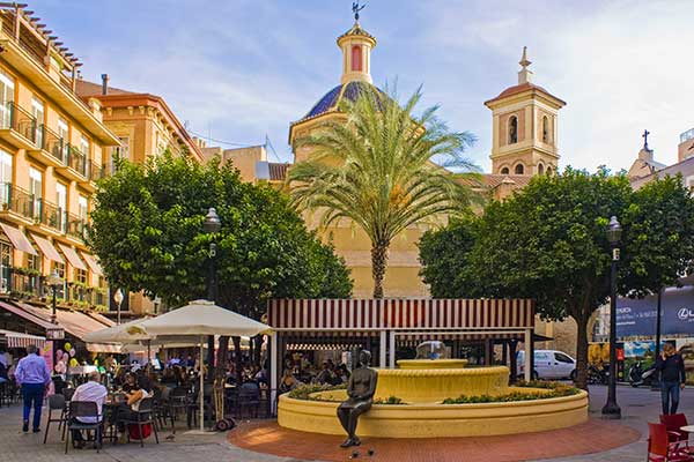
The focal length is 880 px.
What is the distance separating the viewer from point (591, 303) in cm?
2481

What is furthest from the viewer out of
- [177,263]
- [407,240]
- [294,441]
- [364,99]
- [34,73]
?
[407,240]

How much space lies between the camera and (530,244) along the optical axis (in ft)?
76.9

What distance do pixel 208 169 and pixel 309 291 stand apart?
4.60 meters

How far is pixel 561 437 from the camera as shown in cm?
1503

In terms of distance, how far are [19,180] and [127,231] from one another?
13128 mm

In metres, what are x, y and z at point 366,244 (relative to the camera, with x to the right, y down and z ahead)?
(1.16, 0.81, 53.28)

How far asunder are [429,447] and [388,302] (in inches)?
412

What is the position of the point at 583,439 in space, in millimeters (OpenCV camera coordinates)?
(4016, 3544, 14922)

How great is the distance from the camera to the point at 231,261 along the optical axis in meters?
23.1

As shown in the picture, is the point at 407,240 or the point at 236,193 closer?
the point at 236,193

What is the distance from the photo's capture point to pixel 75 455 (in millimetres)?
14047

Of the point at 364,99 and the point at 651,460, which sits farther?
the point at 364,99

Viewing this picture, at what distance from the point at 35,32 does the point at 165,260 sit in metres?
20.0

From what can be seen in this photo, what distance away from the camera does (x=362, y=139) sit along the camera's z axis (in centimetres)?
2797

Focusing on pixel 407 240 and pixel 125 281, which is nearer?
pixel 125 281

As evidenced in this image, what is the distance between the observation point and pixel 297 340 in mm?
30656

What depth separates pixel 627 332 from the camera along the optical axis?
4328 centimetres

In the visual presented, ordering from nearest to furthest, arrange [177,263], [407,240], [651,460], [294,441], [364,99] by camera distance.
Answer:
1. [651,460]
2. [294,441]
3. [177,263]
4. [364,99]
5. [407,240]

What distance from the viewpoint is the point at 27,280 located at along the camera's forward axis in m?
33.9

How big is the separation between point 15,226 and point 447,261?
1655 cm

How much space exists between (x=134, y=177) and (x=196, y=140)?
54866 millimetres

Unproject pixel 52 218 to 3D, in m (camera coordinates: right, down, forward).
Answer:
(-12.29, -0.51, 36.69)
